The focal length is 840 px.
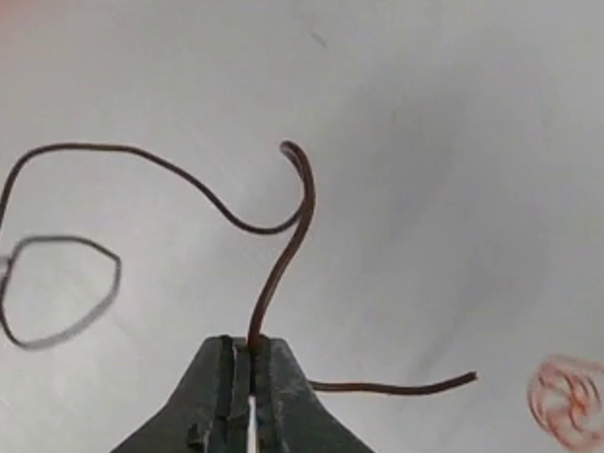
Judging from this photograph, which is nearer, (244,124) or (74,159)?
(74,159)

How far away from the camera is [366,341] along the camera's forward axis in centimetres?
49.6

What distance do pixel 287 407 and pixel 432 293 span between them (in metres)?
0.429

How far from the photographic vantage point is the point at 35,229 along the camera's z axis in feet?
1.345

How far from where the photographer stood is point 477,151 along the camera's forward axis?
0.562 metres

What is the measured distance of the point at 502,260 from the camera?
0.560m

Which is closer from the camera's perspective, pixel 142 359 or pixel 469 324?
pixel 142 359

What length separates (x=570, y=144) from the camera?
23.90 inches

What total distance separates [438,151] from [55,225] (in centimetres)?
25.2

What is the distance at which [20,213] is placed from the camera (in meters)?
0.408

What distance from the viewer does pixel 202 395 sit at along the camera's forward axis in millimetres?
110

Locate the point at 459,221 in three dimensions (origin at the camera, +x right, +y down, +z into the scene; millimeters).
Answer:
(101, -3, 545)

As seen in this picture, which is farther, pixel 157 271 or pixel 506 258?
pixel 506 258

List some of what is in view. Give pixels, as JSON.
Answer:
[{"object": "thin dark cable", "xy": [306, 206]}]

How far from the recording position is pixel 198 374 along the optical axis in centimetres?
11.8

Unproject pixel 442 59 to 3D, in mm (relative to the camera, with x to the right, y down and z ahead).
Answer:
(91, -110, 560)

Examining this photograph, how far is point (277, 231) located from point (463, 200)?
0.140m

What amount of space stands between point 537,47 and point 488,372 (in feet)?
0.769
